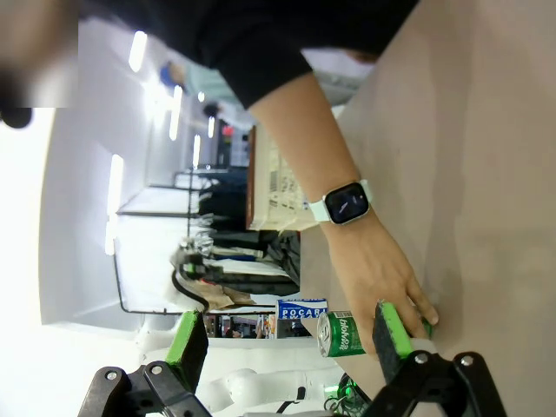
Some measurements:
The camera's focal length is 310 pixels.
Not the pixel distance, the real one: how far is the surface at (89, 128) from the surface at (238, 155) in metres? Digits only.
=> 3.08
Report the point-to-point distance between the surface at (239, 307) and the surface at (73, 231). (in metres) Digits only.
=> 1.57
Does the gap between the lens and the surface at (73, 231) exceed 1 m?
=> Yes.
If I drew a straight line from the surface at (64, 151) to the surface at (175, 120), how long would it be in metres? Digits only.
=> 2.60
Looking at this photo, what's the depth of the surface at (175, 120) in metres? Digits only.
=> 4.62
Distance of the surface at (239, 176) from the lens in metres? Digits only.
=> 2.05
